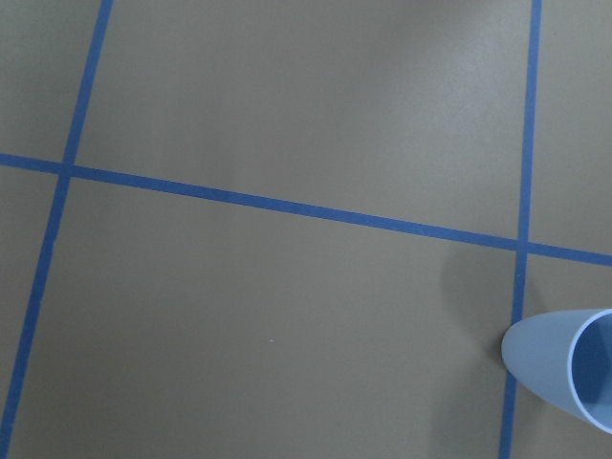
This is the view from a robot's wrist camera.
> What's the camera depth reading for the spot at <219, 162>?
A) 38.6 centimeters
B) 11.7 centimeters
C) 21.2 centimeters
A)
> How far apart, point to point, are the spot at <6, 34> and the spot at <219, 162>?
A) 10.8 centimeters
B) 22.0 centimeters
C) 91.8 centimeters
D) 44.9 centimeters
B)
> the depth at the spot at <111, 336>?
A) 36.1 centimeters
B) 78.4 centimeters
A)
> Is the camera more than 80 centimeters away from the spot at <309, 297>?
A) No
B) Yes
A)
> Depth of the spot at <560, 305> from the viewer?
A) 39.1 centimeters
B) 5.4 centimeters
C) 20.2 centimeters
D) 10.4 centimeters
A)
